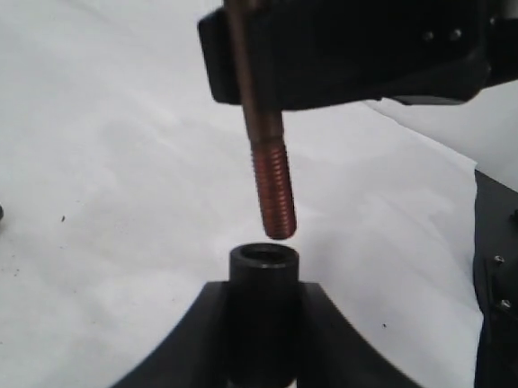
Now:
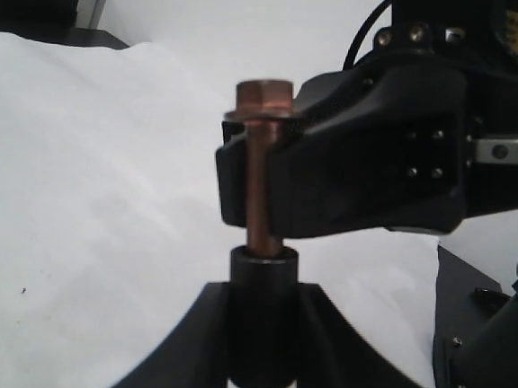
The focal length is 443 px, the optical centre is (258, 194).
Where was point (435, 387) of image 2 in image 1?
[477, 302]
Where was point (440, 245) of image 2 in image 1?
[477, 169]
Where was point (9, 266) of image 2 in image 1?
[45, 196]
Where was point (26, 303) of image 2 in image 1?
[66, 229]
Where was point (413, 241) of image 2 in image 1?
[451, 162]
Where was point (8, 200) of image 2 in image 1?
[37, 134]
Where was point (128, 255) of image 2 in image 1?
[161, 183]
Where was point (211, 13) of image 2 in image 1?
out of view
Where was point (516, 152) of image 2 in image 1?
moved
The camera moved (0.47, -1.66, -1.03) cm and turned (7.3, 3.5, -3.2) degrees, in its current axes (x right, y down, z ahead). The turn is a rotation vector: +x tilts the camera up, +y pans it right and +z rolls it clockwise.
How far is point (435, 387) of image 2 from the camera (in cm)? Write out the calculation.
Match in image 1: (477, 302)
Lens distortion: small
Corrected for the turn = (477, 302) rotated by (-7.3, -3.5, 3.2) degrees = (445, 372)
Disparity in y = 372 - 387 = -15 px
Pixels from centre = 372 - 194 = 178 px
Depth = (focal length * move down - pixels from centre * move ahead) / disparity = (443 * (-1.66) - 178 * (-1.03)) / (-15) = (-735.38 - (-183.34)) / (-15) = -552.04 / (-15) = 36.8 cm
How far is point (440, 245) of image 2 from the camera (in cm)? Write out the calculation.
Match in image 1: (477, 169)
Lens distortion: small
Corrected for the turn = (477, 169) rotated by (-7.3, -3.5, 3.2) degrees = (444, 237)
Disparity in y = 237 - 245 = -8 px, too small to triangulate
Estimated depth ~ 68.7 cm
